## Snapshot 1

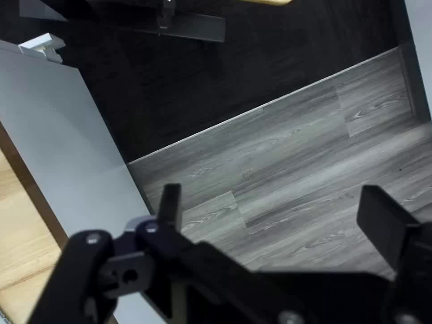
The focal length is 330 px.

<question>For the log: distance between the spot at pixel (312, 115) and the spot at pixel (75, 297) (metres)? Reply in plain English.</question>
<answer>approx 1.39 m</answer>
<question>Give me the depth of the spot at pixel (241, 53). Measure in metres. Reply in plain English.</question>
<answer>The spot at pixel (241, 53) sits about 1.27 m away.</answer>
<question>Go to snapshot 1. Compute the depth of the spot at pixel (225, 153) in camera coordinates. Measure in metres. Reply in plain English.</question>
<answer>1.35 m.</answer>
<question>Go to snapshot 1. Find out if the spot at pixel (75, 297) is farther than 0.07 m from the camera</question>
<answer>Yes.</answer>
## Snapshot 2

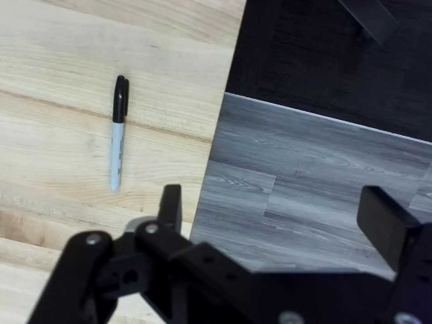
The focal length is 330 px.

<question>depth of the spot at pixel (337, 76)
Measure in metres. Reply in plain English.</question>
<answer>Estimated at 1.21 m.</answer>
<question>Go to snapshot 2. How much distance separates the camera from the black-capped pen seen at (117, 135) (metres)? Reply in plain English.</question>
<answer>About 0.37 m from the camera.</answer>
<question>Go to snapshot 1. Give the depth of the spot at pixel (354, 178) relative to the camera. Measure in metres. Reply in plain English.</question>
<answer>It's 1.47 m away.</answer>
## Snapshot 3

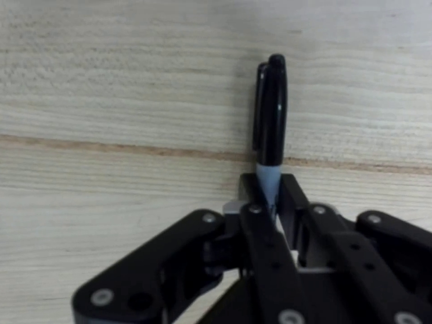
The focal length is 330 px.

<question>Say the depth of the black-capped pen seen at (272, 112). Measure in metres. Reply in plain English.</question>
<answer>Looks like 0.15 m.</answer>
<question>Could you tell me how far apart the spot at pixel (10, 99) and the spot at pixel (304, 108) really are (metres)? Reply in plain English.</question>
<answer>Looks like 0.14 m.</answer>
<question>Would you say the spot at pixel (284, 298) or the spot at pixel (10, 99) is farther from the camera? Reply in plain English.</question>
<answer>I'd go with the spot at pixel (10, 99).</answer>
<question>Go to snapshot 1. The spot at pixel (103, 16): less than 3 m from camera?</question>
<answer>Yes.</answer>
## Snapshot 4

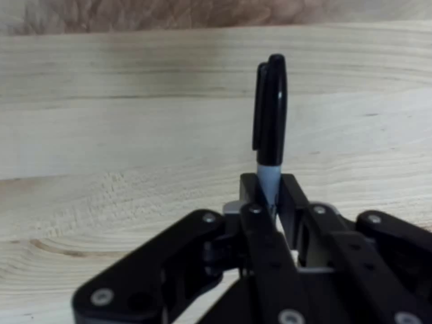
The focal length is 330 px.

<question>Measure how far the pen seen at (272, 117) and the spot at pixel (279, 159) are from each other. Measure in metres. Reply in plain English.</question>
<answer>That's roughly 0.02 m.</answer>
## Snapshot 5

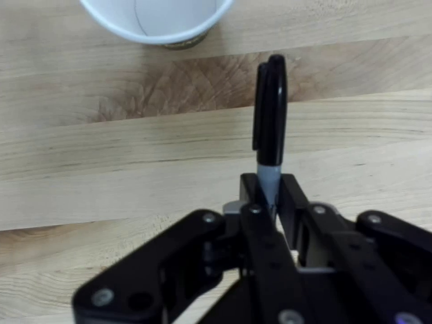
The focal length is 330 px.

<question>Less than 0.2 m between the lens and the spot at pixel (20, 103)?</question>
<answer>No.</answer>
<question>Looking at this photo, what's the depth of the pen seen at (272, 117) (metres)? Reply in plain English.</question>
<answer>It's about 0.15 m away.</answer>
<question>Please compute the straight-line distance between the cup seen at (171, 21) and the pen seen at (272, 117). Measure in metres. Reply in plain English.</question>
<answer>approx 0.15 m</answer>
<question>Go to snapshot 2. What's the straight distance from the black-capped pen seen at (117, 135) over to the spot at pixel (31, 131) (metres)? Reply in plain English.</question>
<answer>I'd say 0.10 m.</answer>
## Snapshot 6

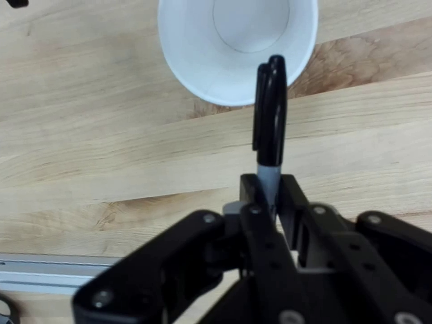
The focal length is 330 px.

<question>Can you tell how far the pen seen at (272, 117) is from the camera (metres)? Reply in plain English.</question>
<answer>Depth: 0.15 m.</answer>
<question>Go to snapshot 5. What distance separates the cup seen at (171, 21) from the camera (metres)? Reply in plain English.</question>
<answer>Approximately 0.25 m.</answer>
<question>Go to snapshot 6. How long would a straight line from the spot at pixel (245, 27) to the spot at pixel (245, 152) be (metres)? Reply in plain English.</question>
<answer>Best guess: 0.12 m.</answer>
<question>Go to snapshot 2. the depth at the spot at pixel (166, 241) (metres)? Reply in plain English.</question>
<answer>The spot at pixel (166, 241) sits about 0.11 m away.</answer>
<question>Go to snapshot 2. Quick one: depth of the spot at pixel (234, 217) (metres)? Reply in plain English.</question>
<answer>1.43 m or so.</answer>
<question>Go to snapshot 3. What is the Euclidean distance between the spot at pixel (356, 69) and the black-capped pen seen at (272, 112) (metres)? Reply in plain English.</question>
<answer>Around 0.05 m, point to point.</answer>
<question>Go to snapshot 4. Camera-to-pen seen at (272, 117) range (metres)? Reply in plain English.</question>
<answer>Roughly 0.15 m.</answer>
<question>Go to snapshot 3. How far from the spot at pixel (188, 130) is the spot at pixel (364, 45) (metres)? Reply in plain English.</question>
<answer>I'd say 0.09 m.</answer>
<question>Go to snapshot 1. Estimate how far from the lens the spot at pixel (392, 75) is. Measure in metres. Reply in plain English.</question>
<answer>Close to 1.40 m.</answer>
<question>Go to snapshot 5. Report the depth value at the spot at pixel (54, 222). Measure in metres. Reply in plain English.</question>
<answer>It's 0.29 m away.</answer>
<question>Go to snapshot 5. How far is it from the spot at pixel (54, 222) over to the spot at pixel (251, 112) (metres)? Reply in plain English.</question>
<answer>Somewhere around 0.19 m.</answer>
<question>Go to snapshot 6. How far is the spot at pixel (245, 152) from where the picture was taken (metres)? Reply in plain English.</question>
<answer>That's 0.34 m.</answer>
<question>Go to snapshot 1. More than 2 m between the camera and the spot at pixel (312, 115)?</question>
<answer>No.</answer>
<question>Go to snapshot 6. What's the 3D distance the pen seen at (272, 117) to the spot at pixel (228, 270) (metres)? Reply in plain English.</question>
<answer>The distance is about 0.07 m.</answer>
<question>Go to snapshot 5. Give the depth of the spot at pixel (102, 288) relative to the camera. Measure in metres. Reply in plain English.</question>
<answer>Somewhere near 0.09 m.</answer>
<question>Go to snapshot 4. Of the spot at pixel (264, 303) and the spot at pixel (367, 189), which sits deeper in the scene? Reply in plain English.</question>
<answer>Farther: the spot at pixel (367, 189)</answer>
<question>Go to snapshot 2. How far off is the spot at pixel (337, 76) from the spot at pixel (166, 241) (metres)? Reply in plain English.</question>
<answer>It comes to 1.23 m.</answer>
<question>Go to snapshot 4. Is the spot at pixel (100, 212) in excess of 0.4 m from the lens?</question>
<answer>No.</answer>
